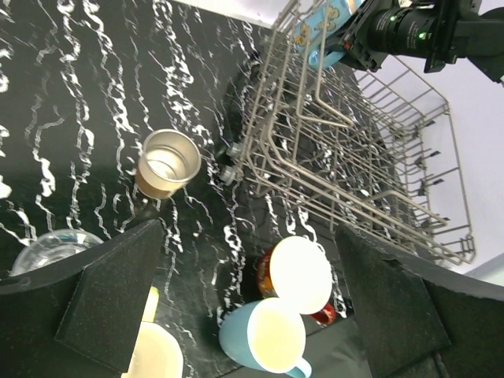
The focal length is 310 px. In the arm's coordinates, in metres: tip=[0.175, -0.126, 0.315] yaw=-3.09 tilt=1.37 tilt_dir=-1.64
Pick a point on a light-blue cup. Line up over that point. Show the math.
Light-blue cup: pixel (263, 334)
Going straight down, the gripper lands at: (127, 301)
Gap right in the image ≈ 0.155 m
Gap up in the image ≈ -0.035 m
Image right, in the arm's axes = (cos(yaw), sin(yaw)) = (cos(-3.09), sin(-3.09)) = (-0.999, -0.052)
Image up, in the arm's axes = (-sin(yaw), cos(yaw)) = (0.052, -0.999)
Move = gap right * image right + gap up * image up = 0.155 * (-0.999, -0.052) + (-0.035) * (0.052, -0.999) = (-0.157, 0.027) m
Target = tip + move = (0.175, -0.126) + (-0.157, 0.027) = (0.018, -0.099) m
Distance to move = sqrt((-0.157)^2 + 0.027^2) = 0.159 m
Lined up before moving (within 0.02 m)? 0.159 >= 0.02, so no
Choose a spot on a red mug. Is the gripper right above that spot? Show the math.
Red mug: pixel (296, 259)
Going straight down, the gripper lands at: (127, 301)
Gap right in the image ≈ 0.216 m
Gap up in the image ≈ 0.069 m
Image right, in the arm's axes = (cos(yaw), sin(yaw)) = (cos(-3.09), sin(-3.09)) = (-0.999, -0.052)
Image up, in the arm's axes = (-sin(yaw), cos(yaw)) = (0.052, -0.999)
Move = gap right * image right + gap up * image up = 0.216 * (-0.999, -0.052) + 0.069 * (0.052, -0.999) = (-0.212, -0.080) m
Target = tip + move = (0.175, -0.126) + (-0.212, -0.080) = (-0.037, -0.206) m
Distance to move = sqrt((-0.212)^2 + (-0.080)^2) = 0.227 m
Lined up (within 0.02 m)? 0.227 >= 0.02, so no
